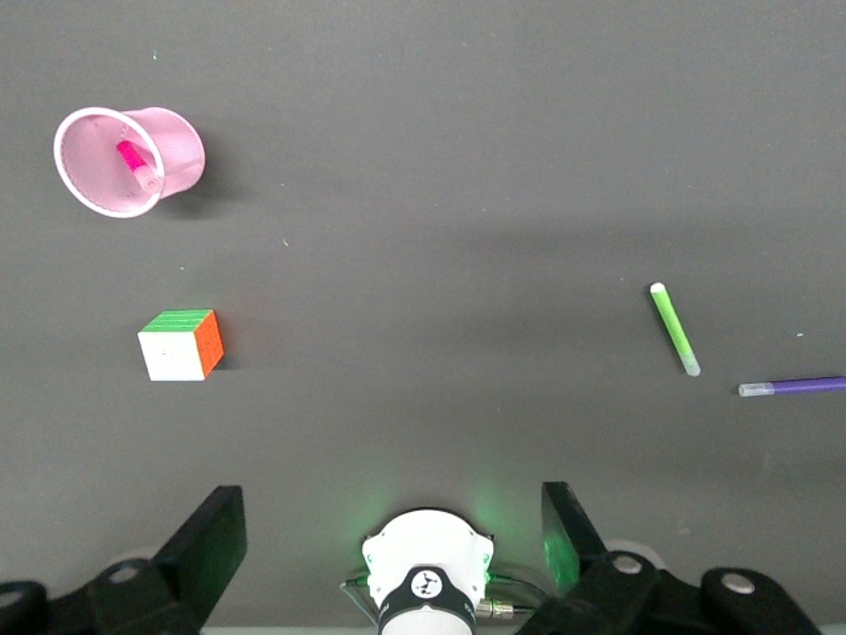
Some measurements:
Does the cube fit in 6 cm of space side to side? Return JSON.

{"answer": false}

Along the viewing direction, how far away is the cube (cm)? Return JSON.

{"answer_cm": 54.3}

